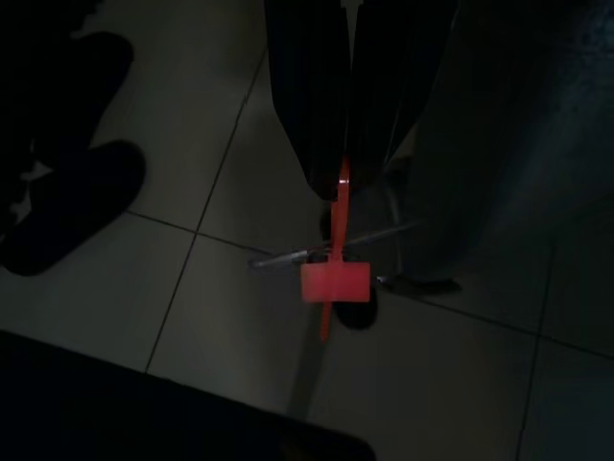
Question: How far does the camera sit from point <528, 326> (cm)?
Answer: 65.0 centimetres

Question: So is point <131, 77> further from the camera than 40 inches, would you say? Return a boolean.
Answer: false

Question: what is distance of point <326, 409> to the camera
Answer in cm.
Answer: 62.2 centimetres

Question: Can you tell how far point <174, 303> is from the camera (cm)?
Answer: 64.8 centimetres

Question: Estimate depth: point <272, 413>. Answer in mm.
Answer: 618 millimetres

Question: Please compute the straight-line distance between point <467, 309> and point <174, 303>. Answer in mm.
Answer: 502 millimetres

